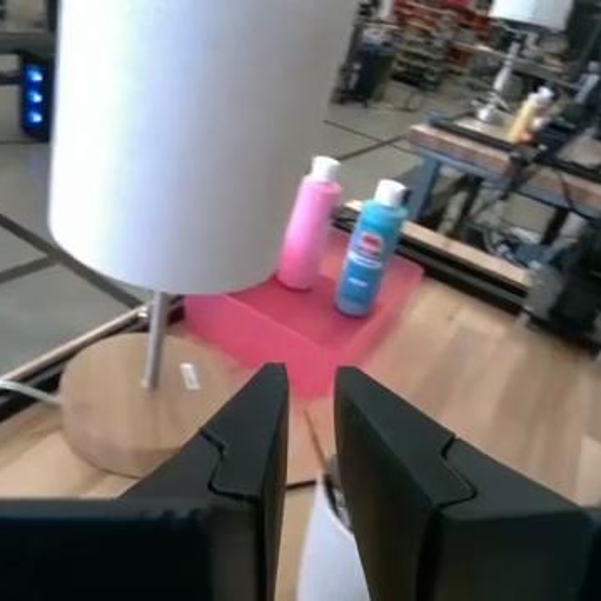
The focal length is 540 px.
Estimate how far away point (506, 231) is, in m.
2.660
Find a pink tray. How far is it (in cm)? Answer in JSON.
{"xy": [269, 323], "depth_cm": 50.5}
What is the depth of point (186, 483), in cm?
6.2
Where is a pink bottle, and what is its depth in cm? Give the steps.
Pixel: (321, 191)
Opposite edges: (293, 287), (329, 157)
Span in pixels = sqrt((329 - 293)**2 + (287 - 157)**2) = 135 px
Physical span ~ 16.6 cm
Distance = focal length * physical span / span in pixels = 540 * 16.6 / 135 = 66.4 cm
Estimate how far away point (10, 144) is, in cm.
341.8
